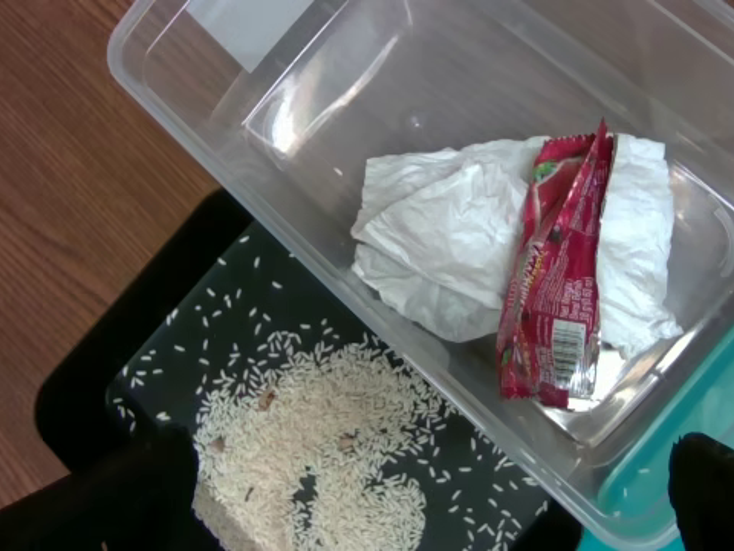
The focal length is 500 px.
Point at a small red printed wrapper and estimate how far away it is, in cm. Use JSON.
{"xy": [548, 345], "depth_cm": 23.9}
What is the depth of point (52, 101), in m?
0.342
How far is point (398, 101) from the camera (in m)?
0.310
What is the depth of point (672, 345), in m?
0.276
